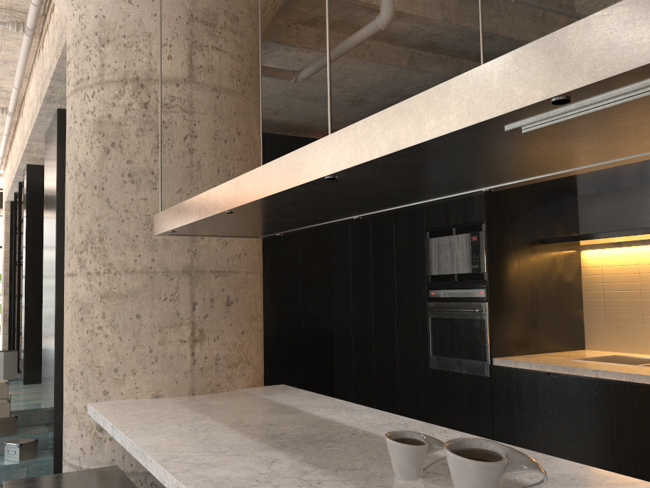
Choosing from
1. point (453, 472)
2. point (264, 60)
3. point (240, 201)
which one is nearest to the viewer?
point (453, 472)

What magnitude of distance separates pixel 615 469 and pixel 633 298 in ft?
4.87

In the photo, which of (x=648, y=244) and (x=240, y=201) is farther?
(x=648, y=244)

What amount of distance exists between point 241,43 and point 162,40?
17.9 inches

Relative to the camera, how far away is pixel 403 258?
5383 millimetres

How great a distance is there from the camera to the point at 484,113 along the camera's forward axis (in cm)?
100

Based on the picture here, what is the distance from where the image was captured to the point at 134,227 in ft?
10.0

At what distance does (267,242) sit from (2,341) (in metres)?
6.21

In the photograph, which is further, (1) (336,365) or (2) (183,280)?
(1) (336,365)

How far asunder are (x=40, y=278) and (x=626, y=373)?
6.32 meters

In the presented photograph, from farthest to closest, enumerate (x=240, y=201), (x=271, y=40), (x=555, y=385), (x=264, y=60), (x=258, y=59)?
1. (x=264, y=60)
2. (x=271, y=40)
3. (x=555, y=385)
4. (x=258, y=59)
5. (x=240, y=201)

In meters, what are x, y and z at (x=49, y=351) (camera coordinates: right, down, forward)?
(-2.38, 0.93, 5.42)

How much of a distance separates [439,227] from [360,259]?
3.80ft

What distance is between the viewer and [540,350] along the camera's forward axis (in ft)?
15.5

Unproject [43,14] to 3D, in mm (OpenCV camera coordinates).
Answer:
(-2182, -1779, 4875)

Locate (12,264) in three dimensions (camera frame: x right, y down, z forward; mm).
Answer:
(-5044, 339, 10119)

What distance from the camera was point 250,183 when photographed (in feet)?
5.97

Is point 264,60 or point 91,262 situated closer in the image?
point 91,262

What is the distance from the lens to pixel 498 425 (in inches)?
173

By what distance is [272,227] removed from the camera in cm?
254

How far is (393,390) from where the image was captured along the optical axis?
17.9 ft

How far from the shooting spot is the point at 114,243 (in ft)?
10.0

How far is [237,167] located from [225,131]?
192 millimetres
